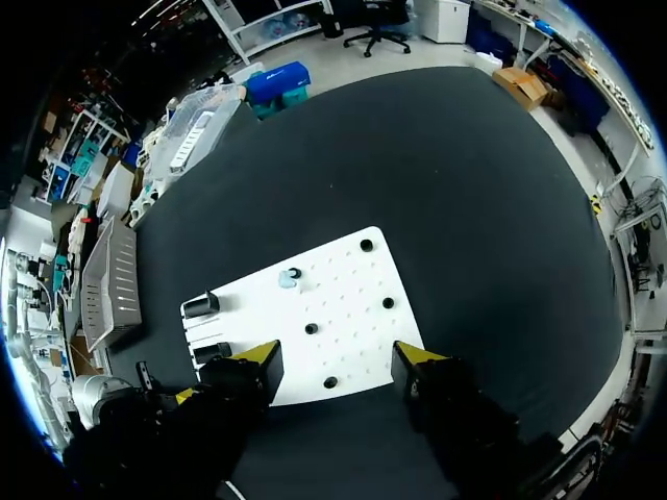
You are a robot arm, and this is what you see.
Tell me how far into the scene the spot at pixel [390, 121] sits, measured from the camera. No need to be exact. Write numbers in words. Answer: Twenty-six centimetres.
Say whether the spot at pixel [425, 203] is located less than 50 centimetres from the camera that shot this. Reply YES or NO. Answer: YES.
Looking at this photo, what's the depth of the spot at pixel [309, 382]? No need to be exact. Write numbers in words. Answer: Twenty-one centimetres.
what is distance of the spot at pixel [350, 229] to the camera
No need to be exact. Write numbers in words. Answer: Twenty-four centimetres.
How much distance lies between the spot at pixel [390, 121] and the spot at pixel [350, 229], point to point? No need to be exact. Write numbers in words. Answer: Eighteen centimetres.
